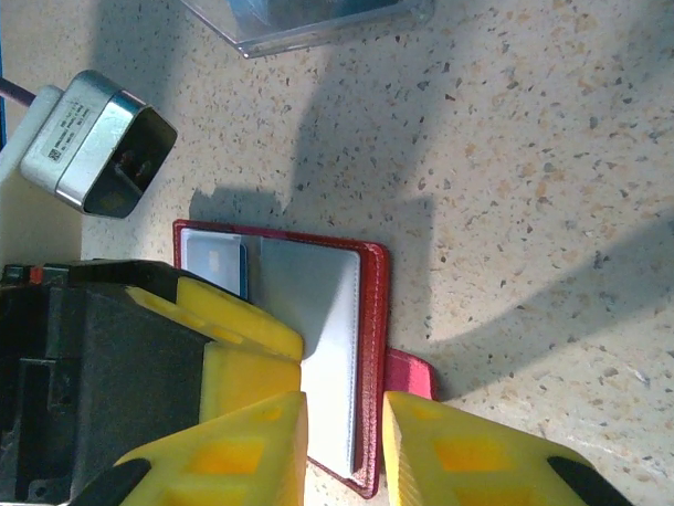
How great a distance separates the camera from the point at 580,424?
125 millimetres

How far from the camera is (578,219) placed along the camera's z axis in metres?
0.121

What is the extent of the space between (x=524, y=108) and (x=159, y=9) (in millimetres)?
244

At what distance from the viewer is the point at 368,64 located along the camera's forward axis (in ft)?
0.542

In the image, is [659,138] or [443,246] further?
[443,246]

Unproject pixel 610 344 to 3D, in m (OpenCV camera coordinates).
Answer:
(0.075, 0.025, 0.118)

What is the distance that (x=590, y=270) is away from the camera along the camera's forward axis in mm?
120

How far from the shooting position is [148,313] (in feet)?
0.392

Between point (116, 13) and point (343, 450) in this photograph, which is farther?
point (116, 13)

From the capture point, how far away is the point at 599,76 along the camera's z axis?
115 mm

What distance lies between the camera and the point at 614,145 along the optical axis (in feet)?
0.373

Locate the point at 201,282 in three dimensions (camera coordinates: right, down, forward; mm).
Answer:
(-62, 13, 197)

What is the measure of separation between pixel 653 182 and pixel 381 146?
87 millimetres

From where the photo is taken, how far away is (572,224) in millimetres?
122

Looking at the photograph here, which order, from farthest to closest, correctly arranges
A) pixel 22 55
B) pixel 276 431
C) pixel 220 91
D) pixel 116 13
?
1. pixel 22 55
2. pixel 116 13
3. pixel 220 91
4. pixel 276 431

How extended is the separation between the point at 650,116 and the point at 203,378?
13.6 centimetres

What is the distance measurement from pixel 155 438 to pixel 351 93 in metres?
0.138

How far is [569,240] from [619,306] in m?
0.022

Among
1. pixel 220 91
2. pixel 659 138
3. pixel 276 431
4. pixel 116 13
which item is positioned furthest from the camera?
pixel 116 13

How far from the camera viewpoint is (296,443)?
0.075 m

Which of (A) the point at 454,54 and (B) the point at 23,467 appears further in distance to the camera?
(A) the point at 454,54

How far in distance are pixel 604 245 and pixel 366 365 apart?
0.302ft

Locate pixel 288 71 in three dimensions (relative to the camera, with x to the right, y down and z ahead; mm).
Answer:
(-22, -82, 194)
